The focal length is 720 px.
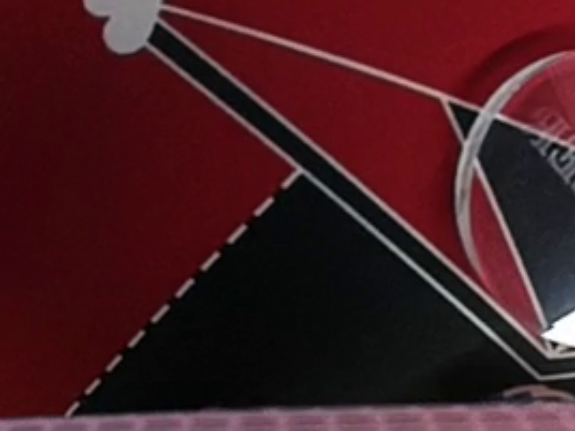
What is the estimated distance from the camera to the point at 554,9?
0.437ft

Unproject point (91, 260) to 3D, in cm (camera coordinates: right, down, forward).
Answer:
(-4.0, 0.9, 14.3)

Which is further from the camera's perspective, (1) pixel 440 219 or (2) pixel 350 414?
(1) pixel 440 219

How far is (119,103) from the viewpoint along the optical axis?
0.137 metres

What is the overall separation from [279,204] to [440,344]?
0.044 metres

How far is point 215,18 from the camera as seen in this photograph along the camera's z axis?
134 millimetres

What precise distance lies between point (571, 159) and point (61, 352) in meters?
0.111

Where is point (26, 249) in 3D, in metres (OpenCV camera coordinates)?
(-0.053, 0.006, 0.142)

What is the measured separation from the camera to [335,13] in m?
0.134

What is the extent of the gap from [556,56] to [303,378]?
3.28 inches

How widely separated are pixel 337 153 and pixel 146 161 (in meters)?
0.037

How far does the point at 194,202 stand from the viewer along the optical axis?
0.141 meters

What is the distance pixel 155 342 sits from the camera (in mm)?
146

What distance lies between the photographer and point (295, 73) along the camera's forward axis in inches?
5.35

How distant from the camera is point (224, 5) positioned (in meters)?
0.133

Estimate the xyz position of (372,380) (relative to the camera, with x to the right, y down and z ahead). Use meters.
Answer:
(0.018, 0.034, 0.148)

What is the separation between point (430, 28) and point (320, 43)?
0.021 metres

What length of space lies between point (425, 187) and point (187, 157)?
0.046m

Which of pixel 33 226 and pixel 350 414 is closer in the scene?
pixel 350 414

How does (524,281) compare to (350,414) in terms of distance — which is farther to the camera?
(524,281)

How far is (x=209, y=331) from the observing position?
0.478 ft
